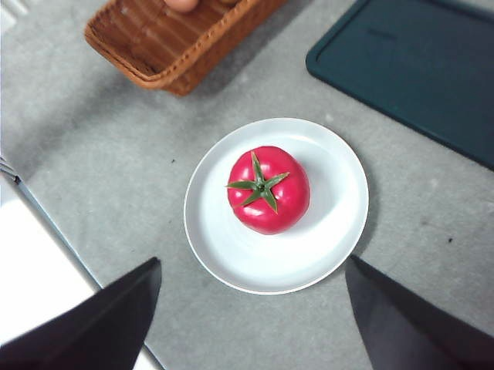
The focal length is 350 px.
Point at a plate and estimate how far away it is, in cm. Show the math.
Position in the image: (324, 240)
Edges: (184, 206), (367, 206)
Size in the image = 367 - 184 = 183 px
Real size ~ 18.4 cm
Distance from the camera = focal length * real size / size in the image = 350 * 18.4 / 183 = 35.2 cm
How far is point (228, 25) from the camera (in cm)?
39.7
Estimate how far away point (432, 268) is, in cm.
29.5
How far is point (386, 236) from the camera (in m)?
0.315
